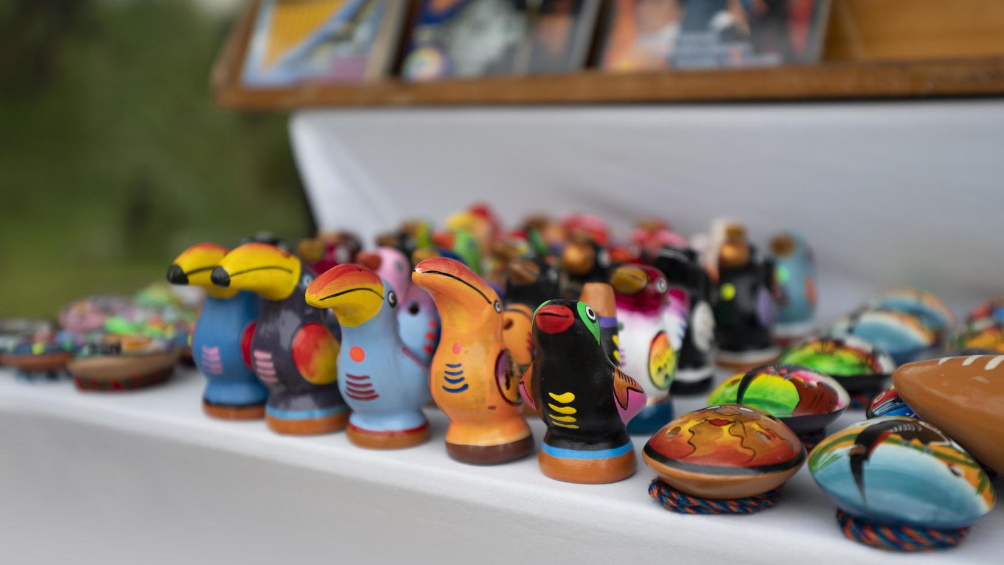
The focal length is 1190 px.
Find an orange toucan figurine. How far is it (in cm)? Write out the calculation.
Position in the image: (474, 368)
Edge pixels: (446, 257), (496, 463)
Size in pixels = sqrt((496 - 446)^2 + (463 - 257)^2) = 212 px
Real size: about 8.6 cm
Distance = focal length * real size / size in pixels = 1190 * 8.6 / 212 = 48.3 cm
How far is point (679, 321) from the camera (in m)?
0.558
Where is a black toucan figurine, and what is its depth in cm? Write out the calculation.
Position in the image: (288, 340)
Edge pixels: (254, 243), (320, 432)
Size in pixels = sqrt((320 - 254)^2 + (432 - 243)^2) = 200 px
Real size: about 8.9 cm
Distance = focal length * real size / size in pixels = 1190 * 8.9 / 200 = 53.0 cm
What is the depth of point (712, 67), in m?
0.701
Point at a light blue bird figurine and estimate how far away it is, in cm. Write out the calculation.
Position in the image: (375, 360)
Edge pixels: (344, 266), (401, 447)
Size in pixels = sqrt((401 - 344)^2 + (447 - 266)^2) = 190 px
Real size: about 8.0 cm
Distance = focal length * real size / size in pixels = 1190 * 8.0 / 190 = 50.1 cm
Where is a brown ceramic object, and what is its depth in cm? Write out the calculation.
Position in the image: (724, 452)
Edge pixels: (644, 452), (804, 451)
Size in pixels = sqrt((804 - 644)^2 + (452 - 451)^2) = 160 px
Real size: about 5.8 cm
Distance = focal length * real size / size in pixels = 1190 * 5.8 / 160 = 43.1 cm
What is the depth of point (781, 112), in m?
0.702
